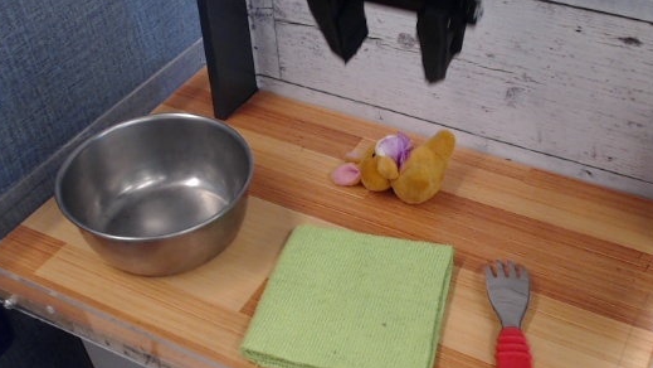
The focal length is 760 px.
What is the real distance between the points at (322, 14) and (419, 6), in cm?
5.5
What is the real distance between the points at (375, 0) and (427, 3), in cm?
3.0
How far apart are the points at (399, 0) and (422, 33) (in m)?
0.020
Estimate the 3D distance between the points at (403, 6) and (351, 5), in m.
0.043
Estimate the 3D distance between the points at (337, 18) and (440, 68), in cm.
6.2
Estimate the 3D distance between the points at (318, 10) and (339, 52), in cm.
3.1
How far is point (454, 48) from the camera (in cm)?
40.6
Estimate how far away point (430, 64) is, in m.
0.391
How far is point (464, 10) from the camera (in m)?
0.360
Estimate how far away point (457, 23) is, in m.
0.369
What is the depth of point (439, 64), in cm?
38.8
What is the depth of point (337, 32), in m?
0.406
